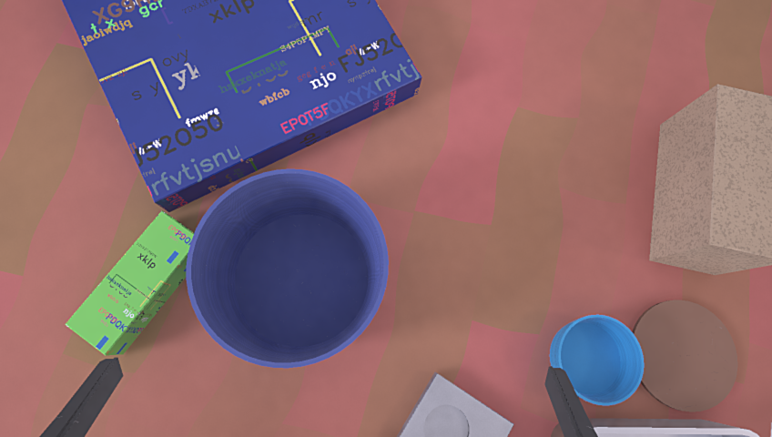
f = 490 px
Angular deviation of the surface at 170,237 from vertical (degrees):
90
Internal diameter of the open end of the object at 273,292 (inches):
5
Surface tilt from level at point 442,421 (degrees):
0
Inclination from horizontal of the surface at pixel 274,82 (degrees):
0
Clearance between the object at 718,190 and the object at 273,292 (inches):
9
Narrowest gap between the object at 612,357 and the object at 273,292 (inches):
6
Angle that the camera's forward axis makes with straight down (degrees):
14
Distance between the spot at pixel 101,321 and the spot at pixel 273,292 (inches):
5
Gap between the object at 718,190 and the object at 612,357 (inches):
3
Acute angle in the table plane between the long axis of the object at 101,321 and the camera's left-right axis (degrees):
55
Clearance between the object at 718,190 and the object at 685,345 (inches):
1
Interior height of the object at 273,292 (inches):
3
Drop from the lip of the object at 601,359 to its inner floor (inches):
1
